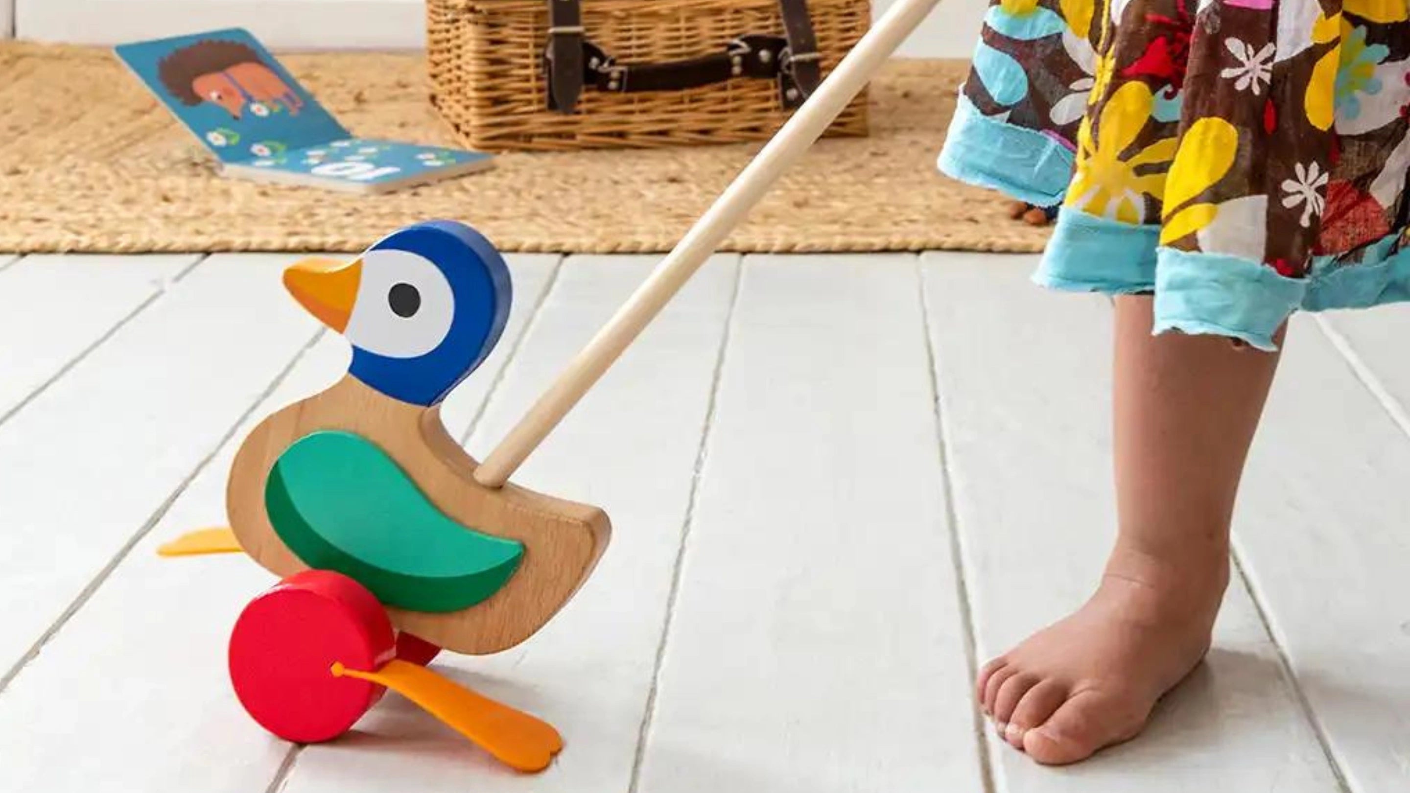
How far are the wooden push along duck toy at [396, 510] and the green wooden wing at [381, 526] from each other?
-> 0.01 meters
The spot at [322, 434] — depth?
1: 5.23 meters 2: 1.33 meters 3: 10.35 meters 4: 2.64 meters
-> 2: 1.33 meters
If I'm looking through this camera, how far away is the yellow duck foot at [471, 714]?
1: 1.99 meters 2: 1.32 meters
-> 2: 1.32 meters
